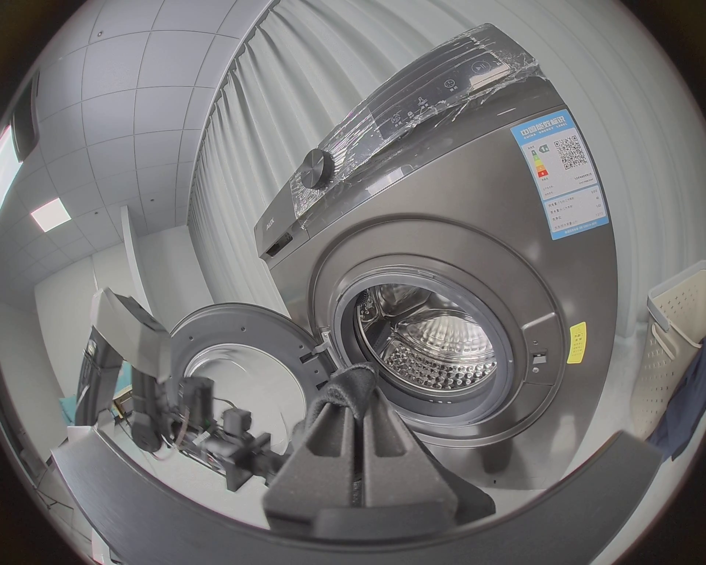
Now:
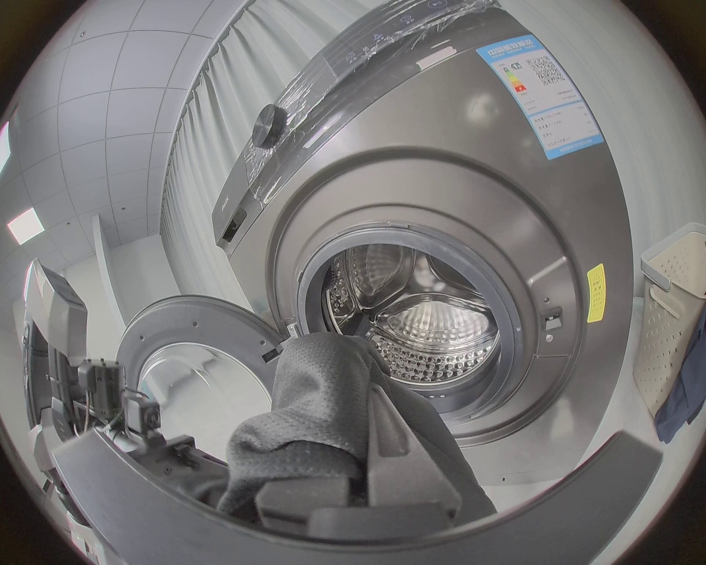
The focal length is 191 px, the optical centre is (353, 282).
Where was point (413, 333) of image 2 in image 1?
[429, 341]
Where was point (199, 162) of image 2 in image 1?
[229, 161]
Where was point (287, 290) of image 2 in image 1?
[325, 305]
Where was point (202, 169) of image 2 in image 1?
[232, 168]
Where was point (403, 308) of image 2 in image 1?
[422, 319]
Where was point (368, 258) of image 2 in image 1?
hidden
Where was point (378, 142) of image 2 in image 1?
[415, 207]
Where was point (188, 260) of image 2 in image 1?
[216, 253]
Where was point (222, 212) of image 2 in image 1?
[266, 230]
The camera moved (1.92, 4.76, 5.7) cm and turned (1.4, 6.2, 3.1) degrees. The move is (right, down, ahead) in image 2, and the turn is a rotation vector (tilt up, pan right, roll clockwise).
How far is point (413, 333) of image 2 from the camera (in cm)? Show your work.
In image 1: (429, 341)
Lens distortion: small
Without the rotation = (429, 341) rotated by (-1.4, -6.2, -3.1) degrees = (409, 340)
Shift in y = 340 - 333 = 7 px, too small to triangulate
Estimated depth ≈ 54.1 cm
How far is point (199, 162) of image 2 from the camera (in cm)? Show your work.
In image 1: (229, 161)
Lens distortion: too large to triangulate
Estimated depth ≈ 125.6 cm
